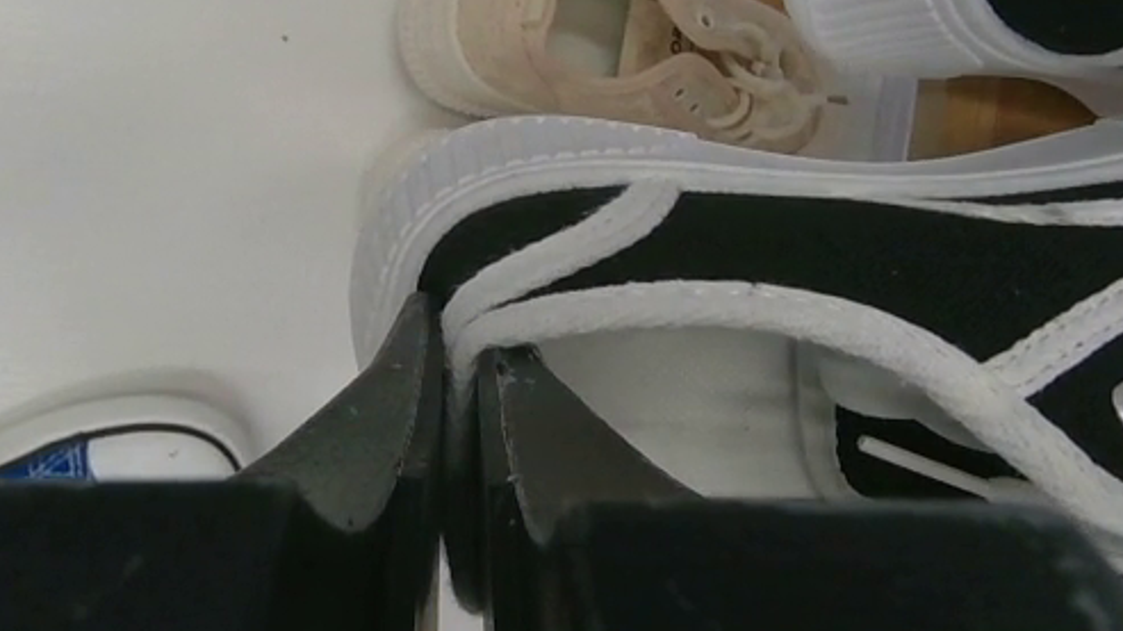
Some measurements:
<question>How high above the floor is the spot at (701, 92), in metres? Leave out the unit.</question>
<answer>0.088</answer>
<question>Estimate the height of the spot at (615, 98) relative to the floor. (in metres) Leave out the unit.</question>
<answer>0.086</answer>
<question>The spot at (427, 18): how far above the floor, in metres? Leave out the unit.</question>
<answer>0.042</answer>
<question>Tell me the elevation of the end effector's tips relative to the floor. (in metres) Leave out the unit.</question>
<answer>0.267</answer>
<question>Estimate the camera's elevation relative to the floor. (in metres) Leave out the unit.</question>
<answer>0.398</answer>
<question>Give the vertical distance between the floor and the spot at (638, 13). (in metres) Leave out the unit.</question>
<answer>0.083</answer>
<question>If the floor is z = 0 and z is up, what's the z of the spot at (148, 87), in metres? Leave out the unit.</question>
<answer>0.000</answer>
